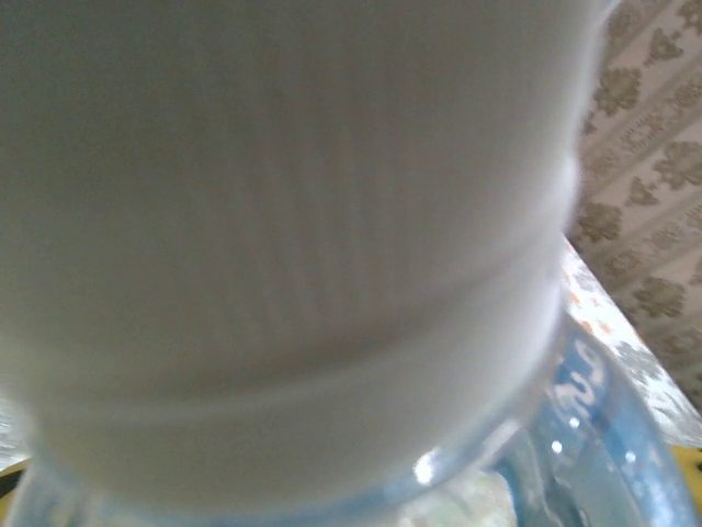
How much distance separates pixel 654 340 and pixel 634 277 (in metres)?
0.102

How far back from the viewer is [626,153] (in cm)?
62.1

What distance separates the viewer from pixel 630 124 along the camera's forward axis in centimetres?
60.9

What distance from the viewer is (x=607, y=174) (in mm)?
650

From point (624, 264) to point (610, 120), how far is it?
0.219 m

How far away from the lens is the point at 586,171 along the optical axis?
67.4 cm

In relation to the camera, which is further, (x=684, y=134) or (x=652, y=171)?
(x=652, y=171)

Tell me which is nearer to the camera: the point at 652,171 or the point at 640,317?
the point at 652,171

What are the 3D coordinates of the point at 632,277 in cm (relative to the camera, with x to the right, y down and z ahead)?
(42.8, 2.0, 65.3)

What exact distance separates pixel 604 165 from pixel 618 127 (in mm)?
56

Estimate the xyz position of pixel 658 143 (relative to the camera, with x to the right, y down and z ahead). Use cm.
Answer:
(42.1, -16.7, 58.6)

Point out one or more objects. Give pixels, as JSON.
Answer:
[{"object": "white-capped clear bottle", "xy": [296, 220]}]

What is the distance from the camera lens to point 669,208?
0.593 meters

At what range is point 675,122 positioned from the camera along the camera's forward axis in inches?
22.27

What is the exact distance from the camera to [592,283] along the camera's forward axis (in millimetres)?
616

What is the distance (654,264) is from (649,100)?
0.761ft

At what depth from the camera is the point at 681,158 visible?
569 mm

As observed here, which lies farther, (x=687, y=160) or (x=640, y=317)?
(x=640, y=317)
